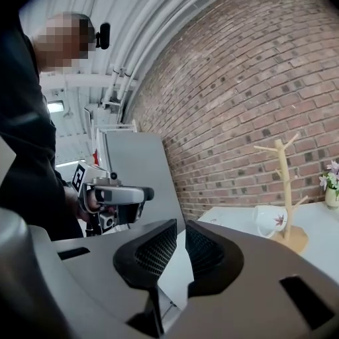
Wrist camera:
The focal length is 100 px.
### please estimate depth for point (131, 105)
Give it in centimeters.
169 centimeters

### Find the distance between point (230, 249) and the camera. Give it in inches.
2 inches

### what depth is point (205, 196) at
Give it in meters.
0.77 meters

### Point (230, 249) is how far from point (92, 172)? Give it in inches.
10 inches

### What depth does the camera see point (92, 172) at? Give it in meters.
0.19 meters

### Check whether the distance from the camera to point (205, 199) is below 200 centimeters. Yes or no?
yes

